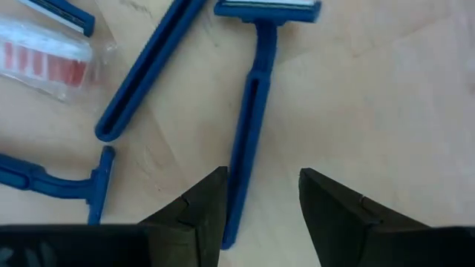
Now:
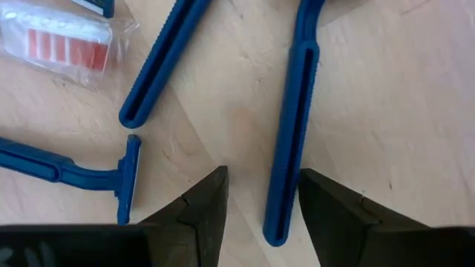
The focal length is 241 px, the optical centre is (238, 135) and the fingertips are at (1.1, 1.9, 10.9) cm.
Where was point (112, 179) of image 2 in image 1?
[84, 188]
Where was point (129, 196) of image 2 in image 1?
[101, 204]
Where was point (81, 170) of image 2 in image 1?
[53, 179]
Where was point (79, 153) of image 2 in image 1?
[52, 163]
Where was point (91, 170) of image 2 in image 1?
[63, 179]
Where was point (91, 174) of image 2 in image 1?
[63, 183]
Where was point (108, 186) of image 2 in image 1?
[80, 195]
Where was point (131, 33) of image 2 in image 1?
[111, 53]
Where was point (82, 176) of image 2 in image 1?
[54, 185]
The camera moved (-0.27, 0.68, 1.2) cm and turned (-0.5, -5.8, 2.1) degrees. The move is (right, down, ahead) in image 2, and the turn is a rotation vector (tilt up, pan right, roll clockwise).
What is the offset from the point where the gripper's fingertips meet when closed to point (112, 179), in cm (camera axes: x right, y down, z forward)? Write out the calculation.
Match in image 1: (84, 188)
Lens distortion: small
With the camera's turn undone = (84, 188) rotated by (0.5, 5.8, -2.1) degrees = (118, 188)
Shift in y = 188 - 179 = 9 px, too small to triangulate
Estimated depth ~ 10.7 cm
Right of the camera = (x - centre x) * depth / focal length = (112 - 238) * 10.7 / 241 = -5.6 cm
Down from the camera = (y - centre y) * depth / focal length = (179 - 135) * 10.7 / 241 = 2.0 cm
Offset = (right, down, depth) - fingertips = (-5.6, 2.0, 10.7) - (1.1, 1.9, 10.9) = (-6.7, 0.1, -0.2) cm
If I closed now, would that point be between the fingertips? no
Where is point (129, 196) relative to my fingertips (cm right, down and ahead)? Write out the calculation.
Match in image 1: (101, 204)
Lens distortion: small
With the camera's turn undone = (101, 204) rotated by (0.5, 5.8, -2.1) degrees = (134, 203)
Shift in y = 203 - 196 = 7 px, too small to triangulate
Estimated depth ~ 10.8 cm
Right of the camera = (x - centre x) * depth / focal length = (129 - 238) * 10.8 / 241 = -4.9 cm
Down from the camera = (y - centre y) * depth / focal length = (196 - 135) * 10.8 / 241 = 2.7 cm
Offset = (right, down, depth) - fingertips = (-4.9, 2.7, 10.8) - (1.1, 1.9, 10.9) = (-6.0, 0.8, -0.1) cm
If I closed now, would that point be between the fingertips? no
